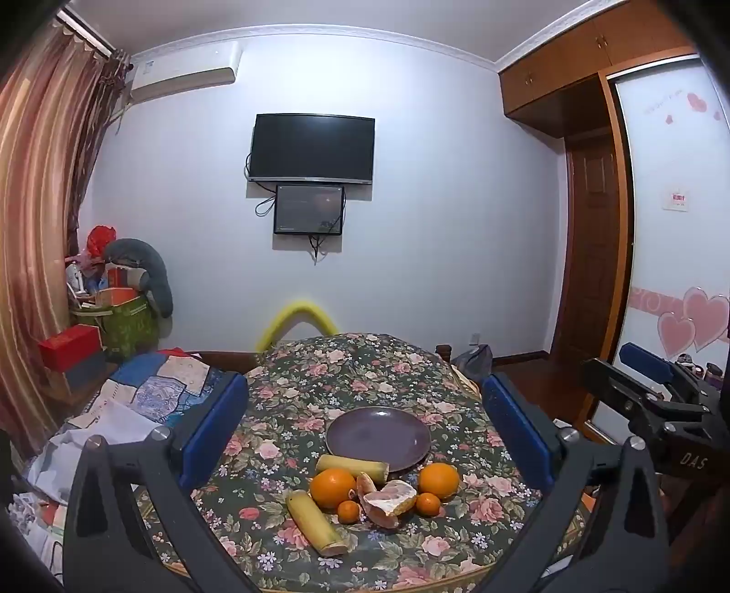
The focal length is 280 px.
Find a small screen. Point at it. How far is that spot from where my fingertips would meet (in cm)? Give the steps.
Where the fingertips would meet: pixel (365, 367), depth ~ 13.1 cm
Small screen: pixel (309, 209), depth ~ 152.0 cm
Forward = object depth - fingertip depth = 152.0 - 13.1 = 138.9 cm
Right of the fingertips ~ -31.9 cm
Down from the fingertips ~ -52.0 cm
Straight-line distance = sqrt(forward**2 + right**2 + down**2) = sqrt(138.9**2 + (-31.9)**2 + (-52.0)**2) = 151.7 cm
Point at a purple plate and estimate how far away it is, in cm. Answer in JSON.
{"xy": [378, 438], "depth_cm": 49.0}
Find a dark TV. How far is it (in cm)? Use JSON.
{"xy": [313, 148], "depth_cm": 146.2}
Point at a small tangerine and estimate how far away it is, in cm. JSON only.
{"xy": [348, 511], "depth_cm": 28.6}
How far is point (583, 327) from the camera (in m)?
1.75
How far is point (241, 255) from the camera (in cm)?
156.5
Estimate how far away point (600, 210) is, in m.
1.52
